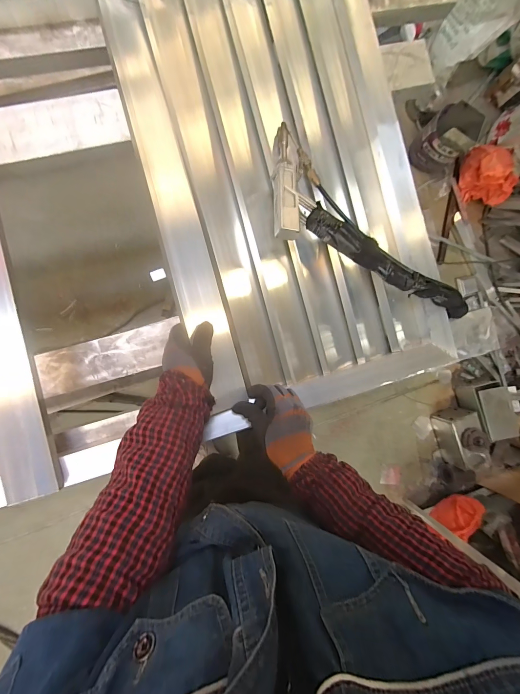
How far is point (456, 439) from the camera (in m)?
1.410
